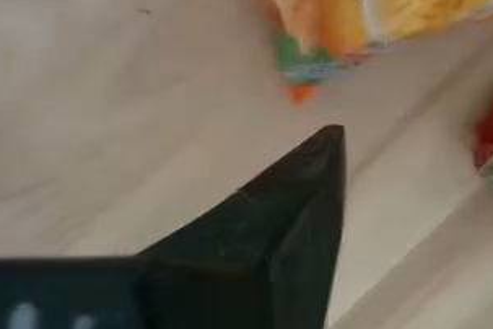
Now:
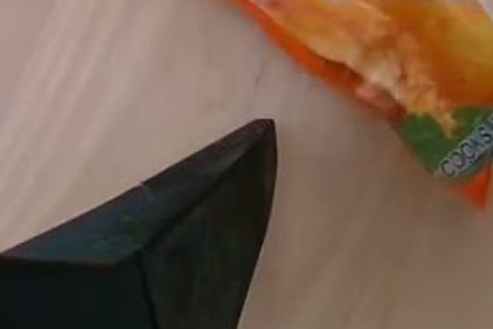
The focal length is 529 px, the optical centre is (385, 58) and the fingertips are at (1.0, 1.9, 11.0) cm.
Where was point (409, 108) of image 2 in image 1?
[286, 27]
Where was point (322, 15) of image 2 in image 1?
out of view
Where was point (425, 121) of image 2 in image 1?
[291, 40]
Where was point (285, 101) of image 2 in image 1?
out of view
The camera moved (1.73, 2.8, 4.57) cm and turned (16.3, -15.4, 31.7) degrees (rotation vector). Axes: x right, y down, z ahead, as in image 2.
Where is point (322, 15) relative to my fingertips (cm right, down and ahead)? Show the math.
Match in image 1: out of view, so can't triangulate
Depth ≈ 9.4 cm
Right of the camera = (x − centre x) × depth ÷ focal length = (322 − 385) × 9.4 ÷ 529 = -1.1 cm
Down from the camera = (y − centre y) × depth ÷ focal length = (15 − 58) × 9.4 ÷ 529 = -0.8 cm
Offset = (right, down, depth) − fingertips = (-1.1, -0.8, 9.4) − (1.0, 1.9, 11.0) = (-2.1, -2.7, -1.6) cm
Between the fingers? no
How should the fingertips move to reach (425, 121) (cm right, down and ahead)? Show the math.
Match in image 1: (291, 40)
Lens distortion: small
Without the rotation = (291, 40) rotated by (-16.3, 15.4, -31.7) degrees = (474, 201)
Parallax in y = 201 − 121 = 80 px
Pixels from centre = 201 − 58 = 143 px
Depth = (focal length × move down − pixels from centre × move ahead) ÷ parallax = (529 × 2.8 − 143 × 4.57) ÷ 80 = (1481.2 − 653.51) ÷ 80 = 827.69 ÷ 80 = 10.3 cm
Right of the camera = (x − centre x) × depth ÷ focal length = (425 − 385) × 10.3 ÷ 529 = 0.8 cm
Down from the camera = (y − centre y) × depth ÷ focal length = (121 − 58) × 10.3 ÷ 529 = 1.2 cm
Offset = (right, down, depth) − fingertips = (0.8, 1.2, 10.3) − (1.0, 1.9, 11.0) = (-0.2, -0.7, -0.7) cm
Between the fingers? yes
